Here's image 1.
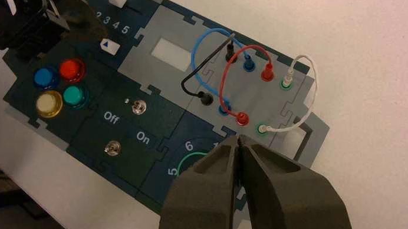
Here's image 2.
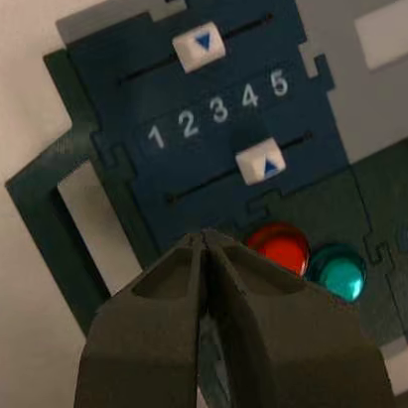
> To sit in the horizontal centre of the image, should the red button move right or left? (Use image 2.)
left
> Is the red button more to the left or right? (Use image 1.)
left
